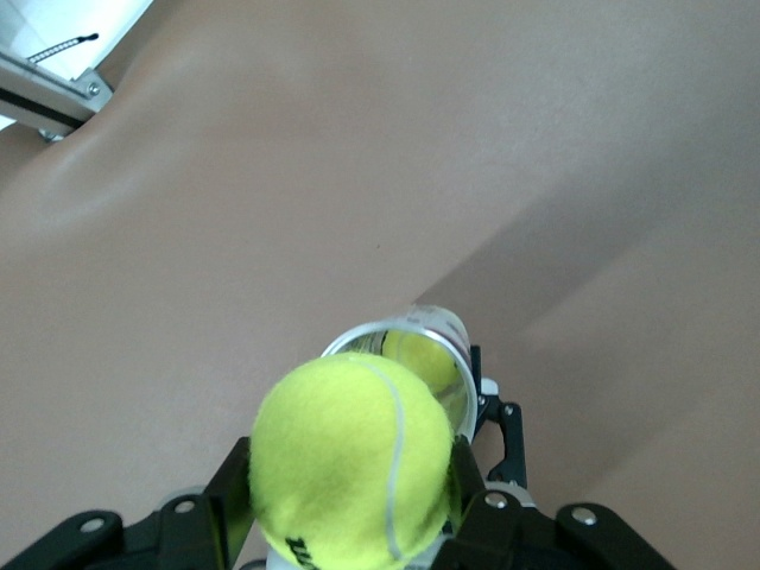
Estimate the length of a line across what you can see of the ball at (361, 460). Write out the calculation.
True size ≈ 6.0 cm
Edges: (248, 460), (450, 460)
Size in the image = 450 − 248 = 202 px
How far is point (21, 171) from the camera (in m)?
0.441
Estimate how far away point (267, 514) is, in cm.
12.4
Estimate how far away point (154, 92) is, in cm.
42.4
